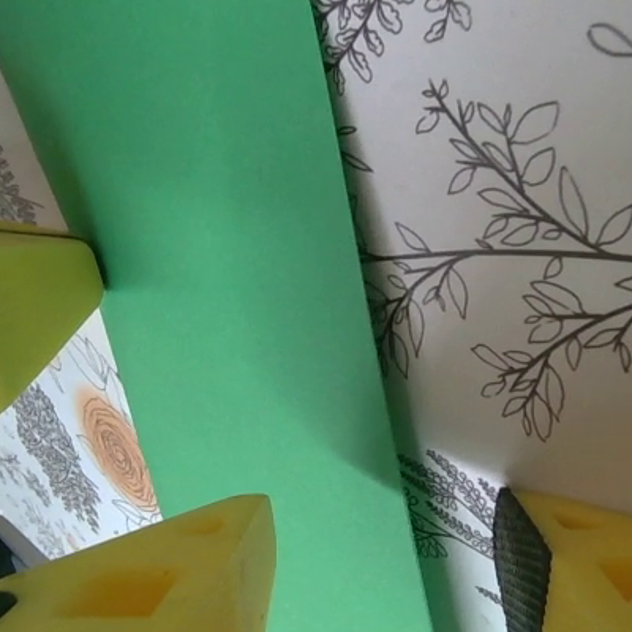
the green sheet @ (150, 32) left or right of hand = Left
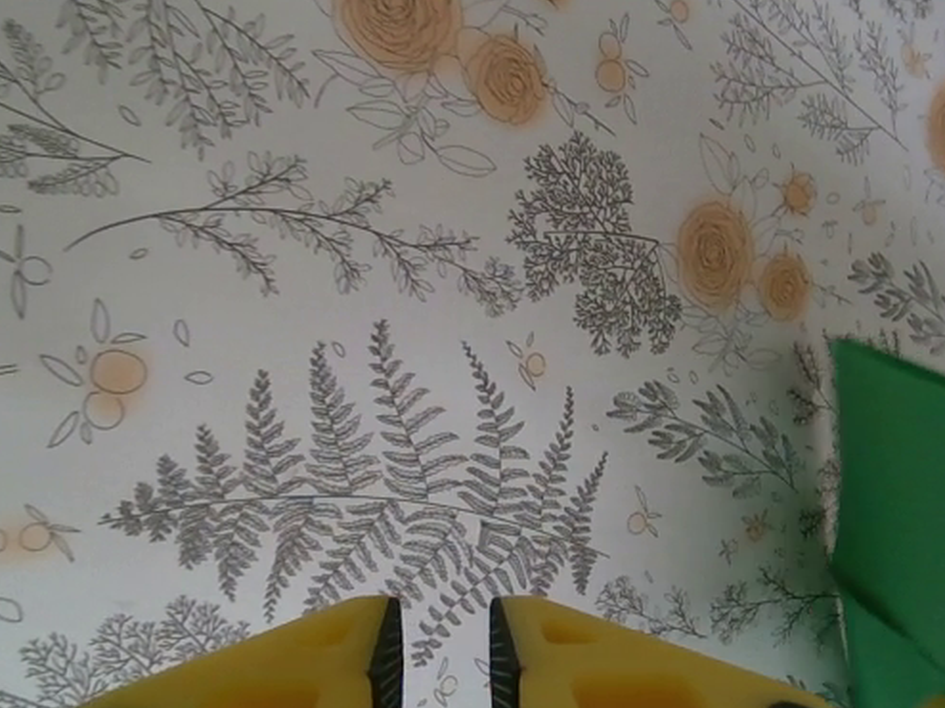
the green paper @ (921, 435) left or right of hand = Right
